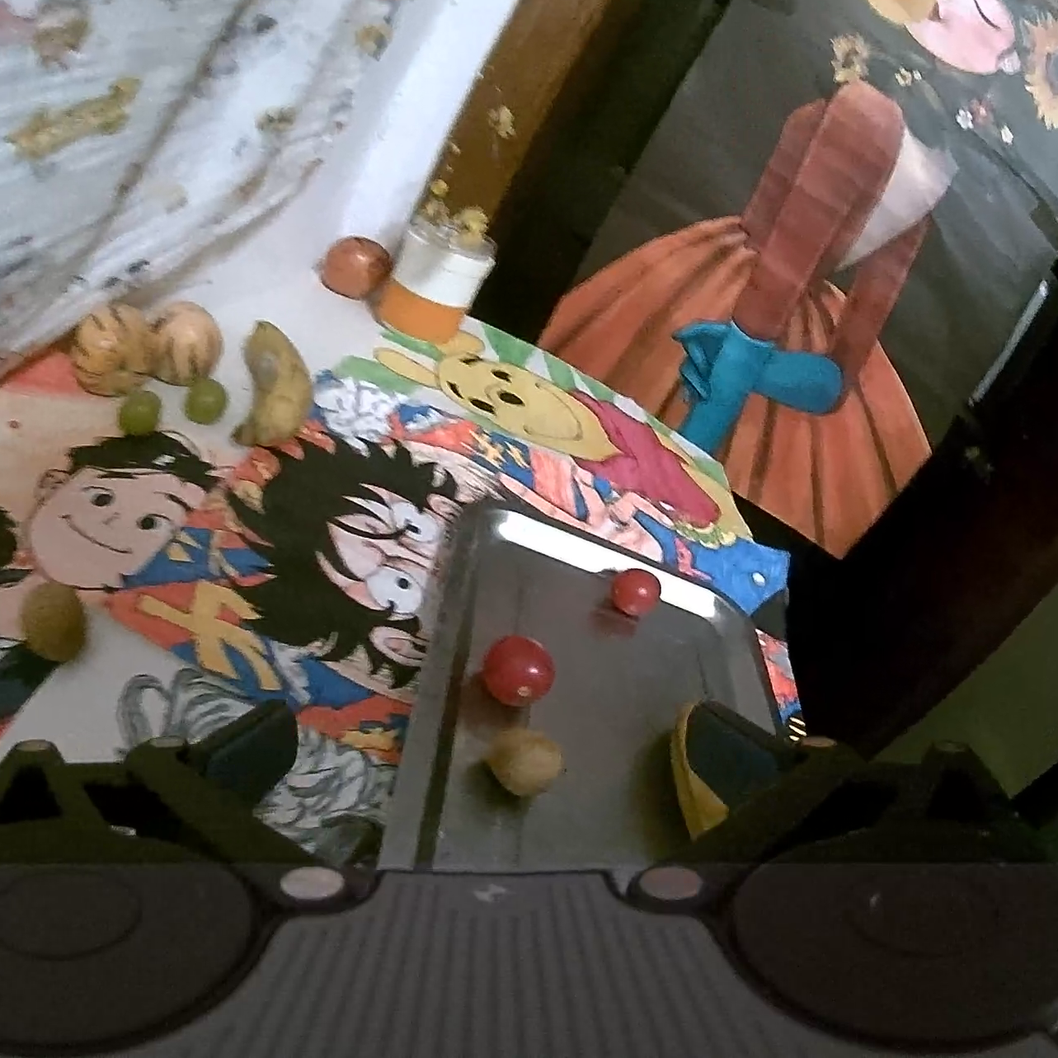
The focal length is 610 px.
How wide must the gripper open to fit around the tan round fruit?
~27 millimeters.
dist the tablecloth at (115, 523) to the tan round fruit at (525, 759)?
~198 millimeters.
